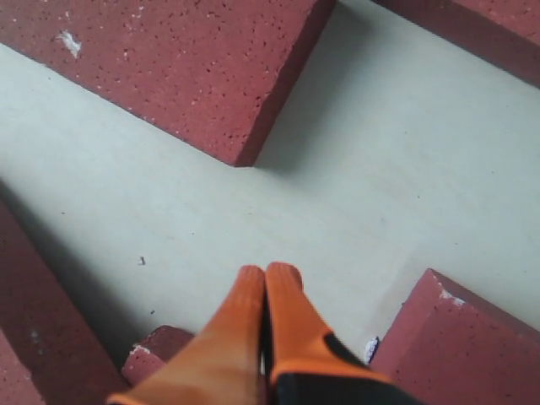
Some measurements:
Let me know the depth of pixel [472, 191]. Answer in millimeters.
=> About 248 mm
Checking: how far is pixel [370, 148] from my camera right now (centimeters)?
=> About 25.9 cm
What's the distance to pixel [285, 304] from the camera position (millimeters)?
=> About 92 mm
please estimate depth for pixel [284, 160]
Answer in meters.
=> About 0.271 m
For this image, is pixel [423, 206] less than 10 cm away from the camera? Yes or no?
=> No
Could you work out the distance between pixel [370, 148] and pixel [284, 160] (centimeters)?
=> About 5.5 cm
